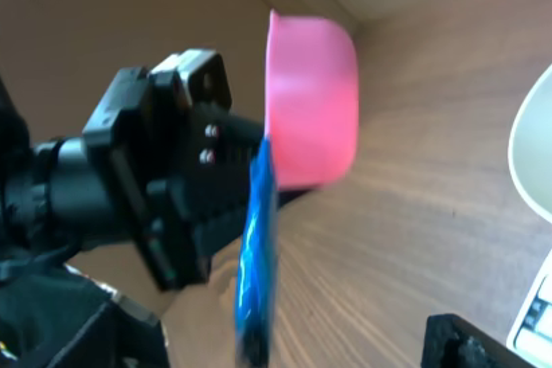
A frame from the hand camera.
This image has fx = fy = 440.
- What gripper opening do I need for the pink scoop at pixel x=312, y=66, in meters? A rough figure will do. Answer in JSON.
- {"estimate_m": 0.04}
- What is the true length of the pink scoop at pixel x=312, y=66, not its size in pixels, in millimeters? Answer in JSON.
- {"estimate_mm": 68}
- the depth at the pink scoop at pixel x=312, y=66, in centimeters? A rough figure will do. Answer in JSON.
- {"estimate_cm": 16}
